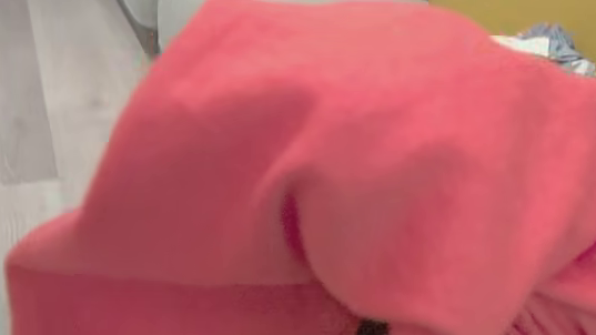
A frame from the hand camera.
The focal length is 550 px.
1. Depth comparison between the surface at (567, 53) and the surface at (32, 12): which is farther?
the surface at (32, 12)
2. The surface at (130, 32) or the surface at (20, 136), farther from camera?
the surface at (130, 32)
3. What is the depth value of the surface at (110, 98)?
145 cm
